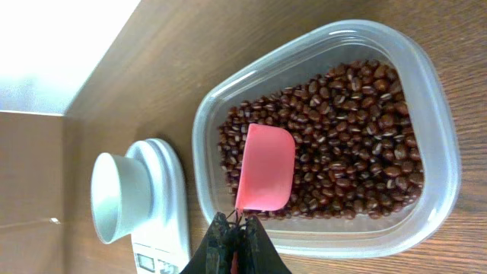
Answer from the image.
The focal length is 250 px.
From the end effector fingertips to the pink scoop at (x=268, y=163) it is 2.8 cm.
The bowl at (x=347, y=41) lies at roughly 12.3 cm from the camera.
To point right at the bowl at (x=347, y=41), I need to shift 5.3 cm right and 6.3 cm up.
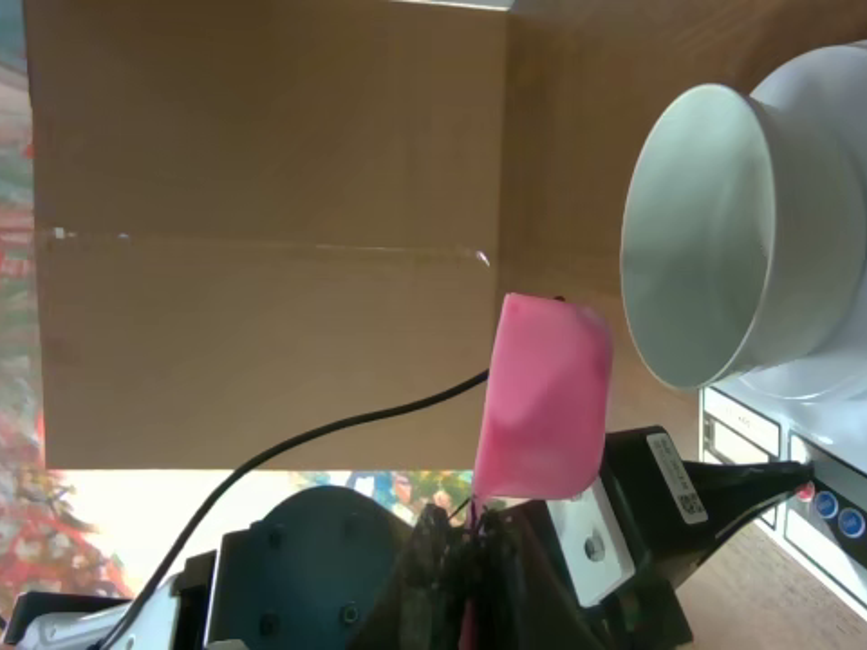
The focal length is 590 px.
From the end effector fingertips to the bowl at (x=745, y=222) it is 22.4 cm.
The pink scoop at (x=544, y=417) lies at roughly 10.3 cm from the camera.
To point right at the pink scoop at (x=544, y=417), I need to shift 1.1 cm right and 1.3 cm up.
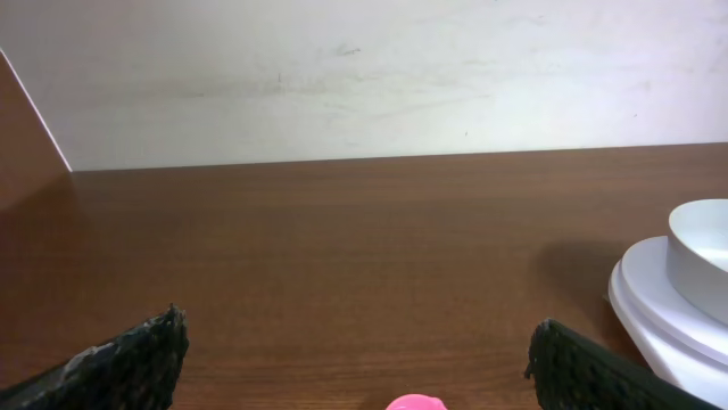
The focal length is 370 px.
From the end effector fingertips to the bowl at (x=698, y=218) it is 33.6 cm.
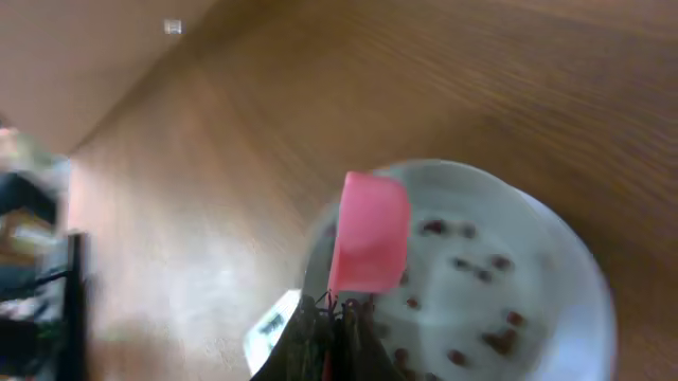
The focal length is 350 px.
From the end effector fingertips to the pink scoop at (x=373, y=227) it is 2.8 cm.
